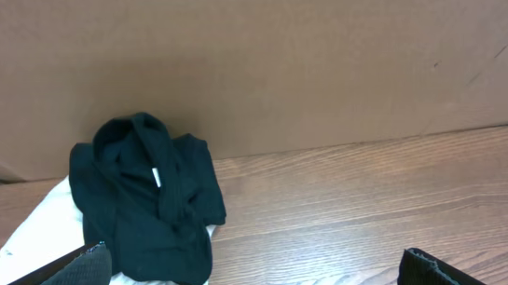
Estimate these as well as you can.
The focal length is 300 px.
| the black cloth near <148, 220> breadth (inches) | 7.7 |
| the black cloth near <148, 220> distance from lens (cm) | 39.4 |
